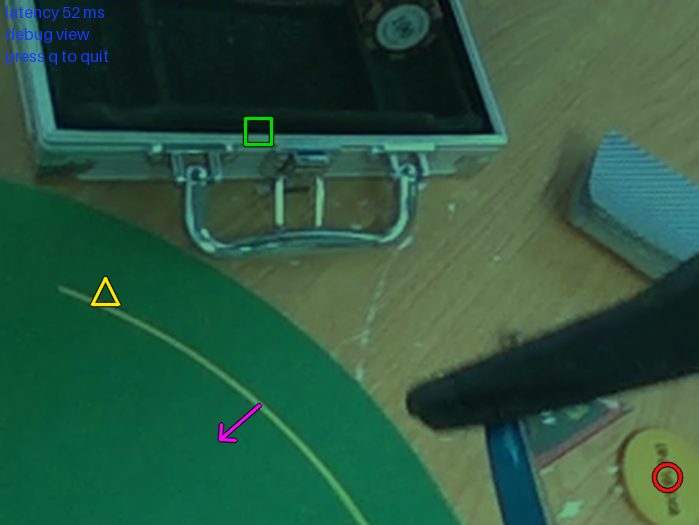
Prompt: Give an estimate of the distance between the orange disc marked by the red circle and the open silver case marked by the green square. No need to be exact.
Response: ~24 centimetres

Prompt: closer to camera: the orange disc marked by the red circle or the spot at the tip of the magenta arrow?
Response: The spot at the tip of the magenta arrow

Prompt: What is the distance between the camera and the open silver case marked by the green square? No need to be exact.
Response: ~42 centimetres

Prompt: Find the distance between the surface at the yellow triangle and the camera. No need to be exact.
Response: ~40 centimetres

